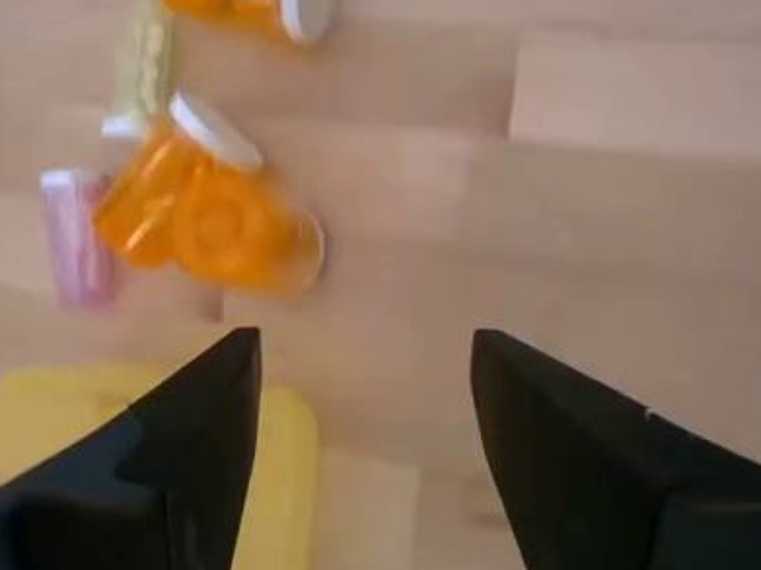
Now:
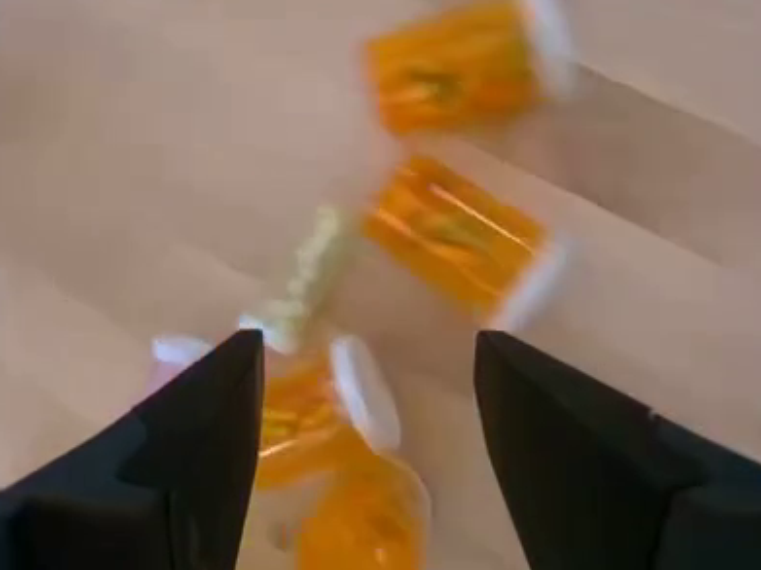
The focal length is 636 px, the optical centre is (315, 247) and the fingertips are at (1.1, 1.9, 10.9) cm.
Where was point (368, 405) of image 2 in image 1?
[216, 134]
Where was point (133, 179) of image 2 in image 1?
out of view
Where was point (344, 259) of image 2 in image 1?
[177, 48]
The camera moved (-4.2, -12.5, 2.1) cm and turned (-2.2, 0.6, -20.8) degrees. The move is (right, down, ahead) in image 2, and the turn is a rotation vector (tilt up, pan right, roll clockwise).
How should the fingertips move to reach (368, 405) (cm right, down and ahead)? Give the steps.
Match in image 1: (216, 134)
Lens distortion: small
Corrected for the turn = (216, 134) rotated by (2.2, -0.6, 20.8) degrees = (260, 80)
Disparity in y = 80 - 405 = -325 px
Pixels from centre = 80 - 247 = -167 px
Depth = (focal length * move down - pixels from centre * move ahead) / disparity = (636 * (-12.5) - (-167) * 2.1) / (-325) = (-7950 - (-350.7)) / (-325) = -7599.3 / (-325) = 23.4 cm
Right of the camera = (x - centre x) * depth / focal length = (368 - 315) * 23.4 / 636 = 1.9 cm
Down from the camera = (y - centre y) * depth / focal length = (405 - 247) * 23.4 / 636 = 5.8 cm
From the fingertips = (right, down, depth) - fingertips = (1.9, 5.8, 23.4) - (1.1, 1.9, 10.9) = (0.8, 3.9, 12.5) cm
Between the fingers? no
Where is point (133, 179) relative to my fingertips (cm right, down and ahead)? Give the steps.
Match in image 1: out of view, so can't triangulate
Depth ≈ 28.8 cm
Right of the camera = (x - centre x) * depth / focal length = (133 - 315) * 28.8 / 636 = -8.2 cm
Down from the camera = (y - centre y) * depth / focal length = (179 - 247) * 28.8 / 636 = -3.1 cm
From the fingertips = (right, down, depth) - fingertips = (-8.2, -3.1, 28.8) - (1.1, 1.9, 10.9) = (-9.3, -5.0, 17.9) cm
Between the fingers? no
